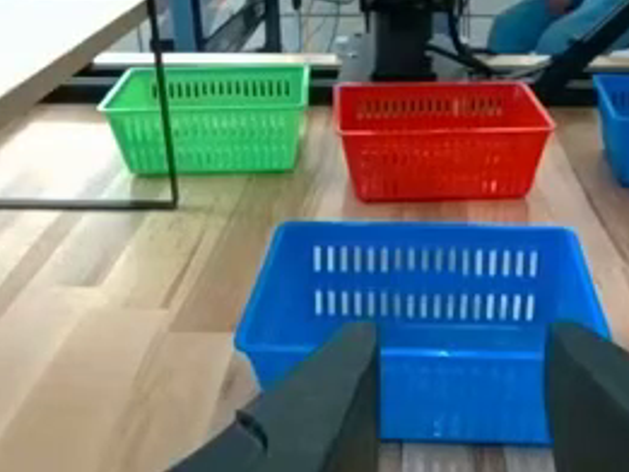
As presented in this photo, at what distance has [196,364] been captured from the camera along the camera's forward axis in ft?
1.334

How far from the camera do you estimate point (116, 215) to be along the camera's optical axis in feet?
1.856

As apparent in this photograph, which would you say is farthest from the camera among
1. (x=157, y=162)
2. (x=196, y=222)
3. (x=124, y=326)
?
(x=157, y=162)

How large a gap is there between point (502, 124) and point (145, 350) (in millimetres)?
337

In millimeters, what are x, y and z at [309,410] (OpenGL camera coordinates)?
(0, -17, -77)

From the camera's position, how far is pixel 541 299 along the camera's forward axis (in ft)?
1.332

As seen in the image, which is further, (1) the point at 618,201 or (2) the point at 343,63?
(2) the point at 343,63

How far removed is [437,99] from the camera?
0.621 meters

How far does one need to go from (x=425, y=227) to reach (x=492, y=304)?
0.056 m

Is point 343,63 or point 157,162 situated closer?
point 157,162

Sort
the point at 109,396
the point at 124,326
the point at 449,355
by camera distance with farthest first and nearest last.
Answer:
the point at 124,326
the point at 109,396
the point at 449,355

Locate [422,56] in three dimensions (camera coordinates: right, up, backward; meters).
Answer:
(0.106, 0.173, -0.741)

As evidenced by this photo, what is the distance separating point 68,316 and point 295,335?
0.135 metres

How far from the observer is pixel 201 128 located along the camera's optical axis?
1.982ft

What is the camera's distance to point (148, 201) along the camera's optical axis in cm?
58.7

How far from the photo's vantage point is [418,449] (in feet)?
1.122

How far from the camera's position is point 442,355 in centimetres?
30.9

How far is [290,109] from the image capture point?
59.2 centimetres

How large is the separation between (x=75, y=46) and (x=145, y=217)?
7.33 inches

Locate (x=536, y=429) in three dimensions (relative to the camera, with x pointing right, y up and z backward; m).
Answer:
(0.095, -0.083, -0.327)

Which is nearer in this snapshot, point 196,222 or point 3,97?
point 3,97

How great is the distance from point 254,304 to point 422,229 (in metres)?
0.105

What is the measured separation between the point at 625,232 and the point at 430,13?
0.318 m
